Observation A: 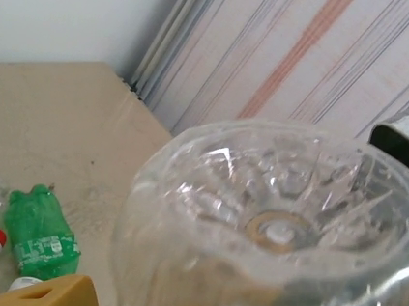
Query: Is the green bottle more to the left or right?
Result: left
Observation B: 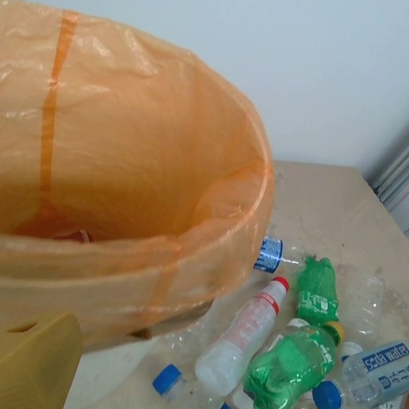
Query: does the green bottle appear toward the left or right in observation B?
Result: right
